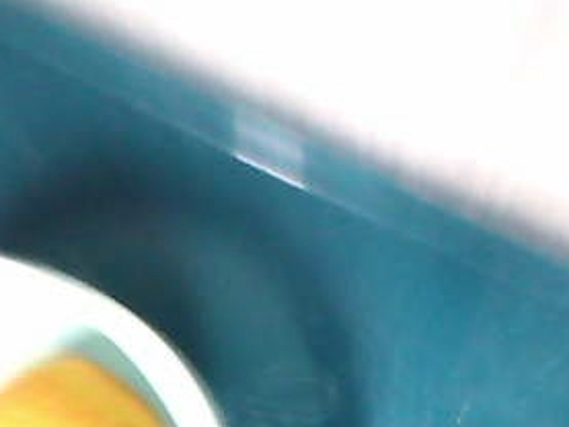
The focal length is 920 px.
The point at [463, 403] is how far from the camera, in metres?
approx. 0.231 metres
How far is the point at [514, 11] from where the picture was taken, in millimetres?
approx. 222 millimetres
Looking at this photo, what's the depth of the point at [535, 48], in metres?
approx. 0.223 metres
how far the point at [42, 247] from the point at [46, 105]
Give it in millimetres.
approx. 37 millimetres
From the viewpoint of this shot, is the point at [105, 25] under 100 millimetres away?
no
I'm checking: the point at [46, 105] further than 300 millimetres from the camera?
no
